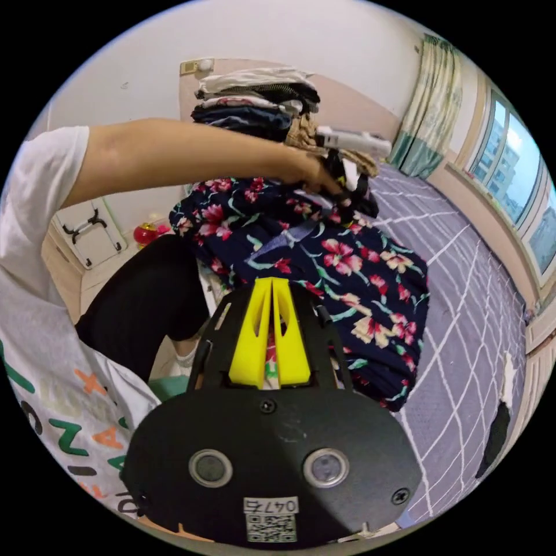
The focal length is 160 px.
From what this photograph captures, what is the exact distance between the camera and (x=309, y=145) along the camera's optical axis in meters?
0.465

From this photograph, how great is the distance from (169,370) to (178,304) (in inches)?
28.69

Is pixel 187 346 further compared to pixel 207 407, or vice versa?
pixel 187 346

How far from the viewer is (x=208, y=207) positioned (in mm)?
429

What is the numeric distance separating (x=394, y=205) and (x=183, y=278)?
110.1cm

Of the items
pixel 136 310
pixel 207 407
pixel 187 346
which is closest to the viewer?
pixel 207 407

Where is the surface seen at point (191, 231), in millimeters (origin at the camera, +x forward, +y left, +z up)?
(417, 256, 146)

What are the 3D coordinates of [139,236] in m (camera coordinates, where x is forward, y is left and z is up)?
(1.078, 1.240, 0.410)

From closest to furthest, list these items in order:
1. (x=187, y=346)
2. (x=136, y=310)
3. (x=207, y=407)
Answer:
(x=207, y=407), (x=136, y=310), (x=187, y=346)

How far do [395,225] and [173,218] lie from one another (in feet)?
3.089

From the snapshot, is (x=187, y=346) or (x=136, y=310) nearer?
(x=136, y=310)

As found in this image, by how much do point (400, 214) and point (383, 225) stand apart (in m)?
0.268

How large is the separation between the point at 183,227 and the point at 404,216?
3.442 feet

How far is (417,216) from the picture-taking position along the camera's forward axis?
0.771m

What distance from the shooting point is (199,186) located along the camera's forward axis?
0.468m

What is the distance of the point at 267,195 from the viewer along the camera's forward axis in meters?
0.470

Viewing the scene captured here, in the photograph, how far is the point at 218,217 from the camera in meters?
0.425

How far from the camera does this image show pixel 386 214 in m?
0.675

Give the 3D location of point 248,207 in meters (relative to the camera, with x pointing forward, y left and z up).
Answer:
(0.444, 0.093, 0.222)

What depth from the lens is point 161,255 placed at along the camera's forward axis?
0.408 m

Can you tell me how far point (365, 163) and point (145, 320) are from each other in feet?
2.996

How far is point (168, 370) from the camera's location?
800mm

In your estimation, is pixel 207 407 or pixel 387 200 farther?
pixel 387 200
